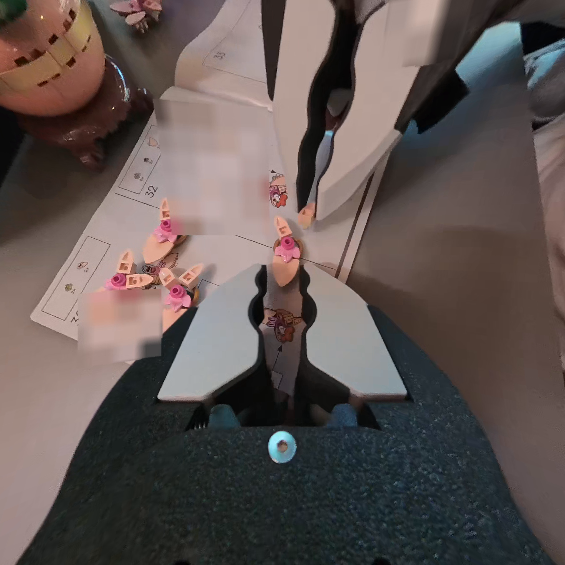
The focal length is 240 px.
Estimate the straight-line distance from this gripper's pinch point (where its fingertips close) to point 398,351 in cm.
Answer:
8.4

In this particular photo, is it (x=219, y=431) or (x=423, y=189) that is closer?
(x=219, y=431)

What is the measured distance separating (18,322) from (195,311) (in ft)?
0.478

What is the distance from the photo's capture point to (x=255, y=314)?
0.099m

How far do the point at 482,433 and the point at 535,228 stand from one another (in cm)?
16.9

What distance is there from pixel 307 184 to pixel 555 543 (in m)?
0.218

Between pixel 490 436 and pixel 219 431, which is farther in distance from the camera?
pixel 490 436

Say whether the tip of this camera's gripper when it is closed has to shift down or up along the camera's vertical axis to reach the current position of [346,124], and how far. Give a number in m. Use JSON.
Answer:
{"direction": "up", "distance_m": 0.062}

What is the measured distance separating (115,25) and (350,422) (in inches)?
13.47

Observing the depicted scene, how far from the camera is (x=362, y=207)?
16.1 cm

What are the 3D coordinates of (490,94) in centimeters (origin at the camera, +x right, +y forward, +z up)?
(15.7, 17.9, 14.2)

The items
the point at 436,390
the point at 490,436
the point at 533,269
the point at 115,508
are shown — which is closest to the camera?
the point at 115,508

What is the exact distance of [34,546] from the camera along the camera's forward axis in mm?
41

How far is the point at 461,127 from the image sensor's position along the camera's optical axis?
173 millimetres

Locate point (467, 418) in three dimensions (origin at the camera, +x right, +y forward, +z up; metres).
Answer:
(0.045, 0.058, -0.033)

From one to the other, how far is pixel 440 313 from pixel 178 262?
0.551ft

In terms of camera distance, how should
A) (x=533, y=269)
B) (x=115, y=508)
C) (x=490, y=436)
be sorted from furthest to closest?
(x=533, y=269) > (x=490, y=436) > (x=115, y=508)

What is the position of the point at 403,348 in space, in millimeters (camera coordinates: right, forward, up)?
(39, 76, -21)

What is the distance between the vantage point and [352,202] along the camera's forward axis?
0.162 m

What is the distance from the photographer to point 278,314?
0.479ft

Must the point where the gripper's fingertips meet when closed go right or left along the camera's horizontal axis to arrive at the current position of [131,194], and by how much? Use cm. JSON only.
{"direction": "left", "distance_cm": 10.8}

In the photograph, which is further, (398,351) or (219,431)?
(398,351)

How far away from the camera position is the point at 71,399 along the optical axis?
139mm

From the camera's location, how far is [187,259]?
157mm

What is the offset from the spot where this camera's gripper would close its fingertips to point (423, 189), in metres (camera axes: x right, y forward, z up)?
(0.097, 0.019, 0.055)

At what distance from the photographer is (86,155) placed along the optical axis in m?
0.161

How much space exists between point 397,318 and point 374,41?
131 millimetres
